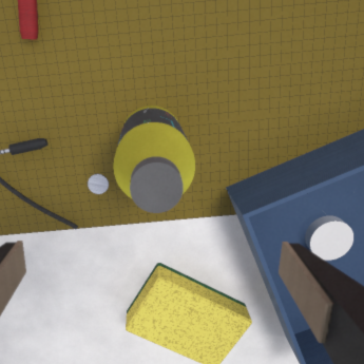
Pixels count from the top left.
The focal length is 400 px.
(1) What's the range from the camera to the bottle near (154, 156) in inches? Reply in plain English.
Solution: 9.1 inches from the camera.
(2) How far does the coin near (98, 183) lie from the point of view of this shot in inches? Reply in plain English.
Solution: Roughly 14.4 inches from the viewpoint.
(3) From this vantage point, how far off is the plug near (25, 147) in inches? Reply in plain English.
Solution: Close to 13.4 inches.
(4) Let me know whether the sponge near (187, 316) is farther from the camera than 10 inches.
Solution: yep
(5) The bottle near (154, 156) and the coin near (98, 183): distance in inches? Reply in plain English.
Solution: I get 5.8 inches.
